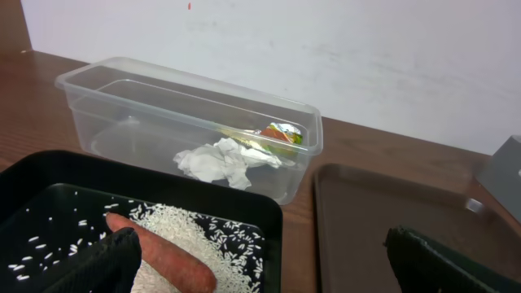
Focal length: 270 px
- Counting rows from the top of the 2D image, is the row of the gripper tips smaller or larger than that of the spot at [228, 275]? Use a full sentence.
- The row number is smaller for the gripper tips.
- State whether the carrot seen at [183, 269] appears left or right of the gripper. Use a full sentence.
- Aligning the TCP with the carrot seen at [183, 269] requires a shift to the left.
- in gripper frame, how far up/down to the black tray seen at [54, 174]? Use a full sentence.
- The TCP, moving up or down in the tool frame to center on the black tray seen at [54, 174], needs to go 8.4 cm down.
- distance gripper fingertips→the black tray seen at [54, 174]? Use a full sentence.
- The black tray seen at [54, 174] is located 30.2 cm from the end effector's fingertips.
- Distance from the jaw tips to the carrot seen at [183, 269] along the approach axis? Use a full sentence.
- Along where the gripper points, the separation between its tips and the carrot seen at [183, 269] is 8.0 cm.
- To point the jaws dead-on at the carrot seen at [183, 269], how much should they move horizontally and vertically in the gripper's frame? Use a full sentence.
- The alignment correction needed for the carrot seen at [183, 269] in the gripper frame is 6.5 cm left and 11.5 cm down.
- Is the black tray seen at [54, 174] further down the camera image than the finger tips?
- No.
